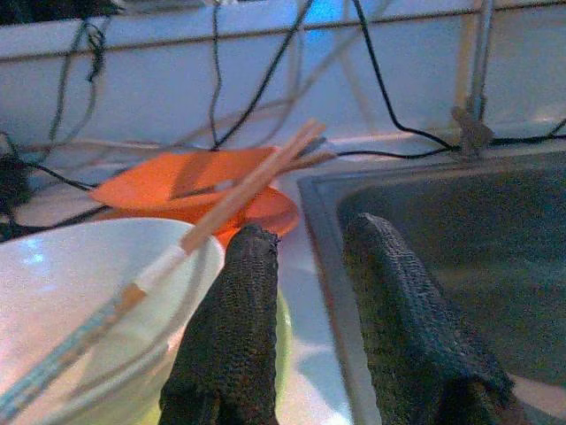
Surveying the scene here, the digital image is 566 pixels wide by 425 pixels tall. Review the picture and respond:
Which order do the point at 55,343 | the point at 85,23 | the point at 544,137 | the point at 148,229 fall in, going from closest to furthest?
the point at 55,343
the point at 148,229
the point at 85,23
the point at 544,137

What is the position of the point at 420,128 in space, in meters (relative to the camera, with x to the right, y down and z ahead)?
(0.208, -0.133, 0.550)

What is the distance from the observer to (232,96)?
0.504m

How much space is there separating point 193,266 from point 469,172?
436 millimetres

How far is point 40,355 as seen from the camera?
0.183 meters

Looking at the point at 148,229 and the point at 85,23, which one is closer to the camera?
the point at 148,229

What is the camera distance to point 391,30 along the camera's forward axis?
1.603 ft

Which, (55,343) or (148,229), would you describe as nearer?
(55,343)

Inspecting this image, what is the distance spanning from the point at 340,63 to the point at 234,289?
498mm

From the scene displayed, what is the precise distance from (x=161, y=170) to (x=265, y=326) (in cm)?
39.5

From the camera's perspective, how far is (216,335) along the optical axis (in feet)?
0.201

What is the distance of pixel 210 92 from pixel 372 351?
1.606ft

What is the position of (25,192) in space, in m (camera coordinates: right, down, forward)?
(-0.381, -0.032, 0.511)

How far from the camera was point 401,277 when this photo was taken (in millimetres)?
69

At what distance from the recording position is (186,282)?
7.22 inches

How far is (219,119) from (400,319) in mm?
493

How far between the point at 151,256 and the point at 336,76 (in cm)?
40.2

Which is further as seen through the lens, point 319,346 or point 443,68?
point 443,68

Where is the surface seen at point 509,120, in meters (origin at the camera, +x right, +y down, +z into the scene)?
(0.353, -0.149, 0.558)

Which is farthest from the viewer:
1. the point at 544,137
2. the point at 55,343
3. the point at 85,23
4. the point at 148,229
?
the point at 544,137

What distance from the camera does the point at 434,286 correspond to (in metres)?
0.067

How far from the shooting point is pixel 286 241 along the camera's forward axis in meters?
0.346

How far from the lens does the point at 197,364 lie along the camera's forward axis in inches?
2.29
